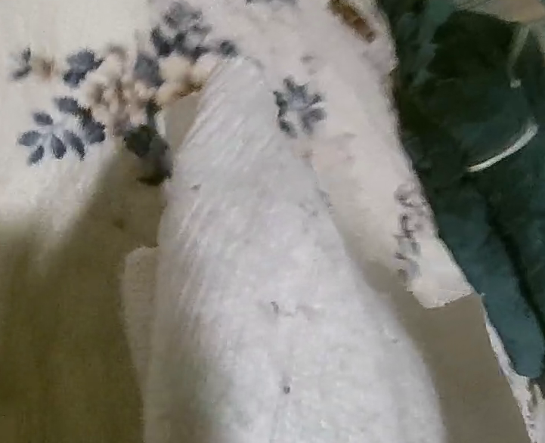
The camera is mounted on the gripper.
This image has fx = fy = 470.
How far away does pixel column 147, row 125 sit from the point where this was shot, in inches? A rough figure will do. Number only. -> 9
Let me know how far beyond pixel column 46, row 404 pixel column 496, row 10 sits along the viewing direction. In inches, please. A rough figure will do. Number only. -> 37
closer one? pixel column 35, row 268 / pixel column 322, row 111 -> pixel column 35, row 268
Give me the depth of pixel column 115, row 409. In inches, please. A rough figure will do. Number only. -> 6
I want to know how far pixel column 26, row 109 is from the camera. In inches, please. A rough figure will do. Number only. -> 7
